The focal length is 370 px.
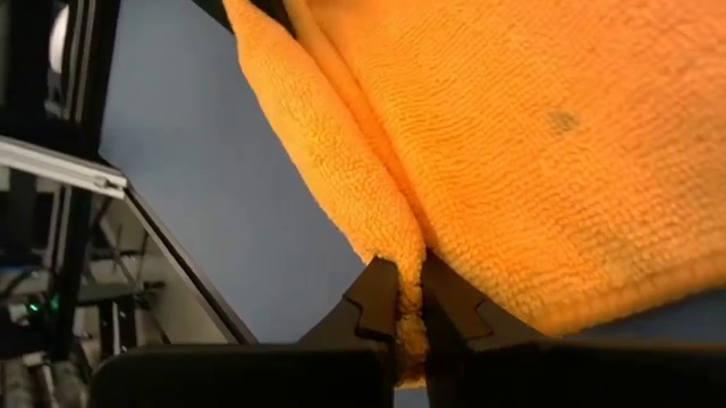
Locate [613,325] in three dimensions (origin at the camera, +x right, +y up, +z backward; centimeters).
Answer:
(6.5, -3.1, -9.4)

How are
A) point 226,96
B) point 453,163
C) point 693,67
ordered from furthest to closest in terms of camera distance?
point 226,96 → point 453,163 → point 693,67

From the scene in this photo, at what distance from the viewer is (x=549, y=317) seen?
0.297ft

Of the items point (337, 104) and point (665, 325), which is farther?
point (337, 104)

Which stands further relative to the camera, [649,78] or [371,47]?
[371,47]

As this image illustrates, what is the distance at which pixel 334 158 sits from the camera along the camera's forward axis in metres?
0.111

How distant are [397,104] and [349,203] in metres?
0.038

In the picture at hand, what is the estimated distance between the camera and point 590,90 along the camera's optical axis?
9.1 centimetres

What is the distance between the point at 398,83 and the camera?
0.121 metres

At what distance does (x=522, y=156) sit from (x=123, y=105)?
1.182ft

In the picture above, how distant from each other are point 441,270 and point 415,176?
0.033 m

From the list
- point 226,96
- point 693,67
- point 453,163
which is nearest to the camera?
point 693,67

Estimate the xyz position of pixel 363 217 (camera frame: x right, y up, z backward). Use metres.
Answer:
(0.001, -0.003, -0.102)

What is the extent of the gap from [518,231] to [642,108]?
0.040 m

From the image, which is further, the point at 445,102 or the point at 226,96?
the point at 226,96

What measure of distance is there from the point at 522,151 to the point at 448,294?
0.047 m

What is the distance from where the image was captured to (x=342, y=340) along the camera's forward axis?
2.29 inches

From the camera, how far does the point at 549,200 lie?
0.311 feet

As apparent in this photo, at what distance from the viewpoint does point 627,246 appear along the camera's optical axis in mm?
84

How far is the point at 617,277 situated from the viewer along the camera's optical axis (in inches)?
3.33

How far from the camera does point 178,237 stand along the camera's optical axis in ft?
0.768

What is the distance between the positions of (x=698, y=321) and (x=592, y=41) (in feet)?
0.233

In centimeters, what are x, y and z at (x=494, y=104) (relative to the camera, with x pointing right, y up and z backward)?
(3.9, 2.9, -10.6)
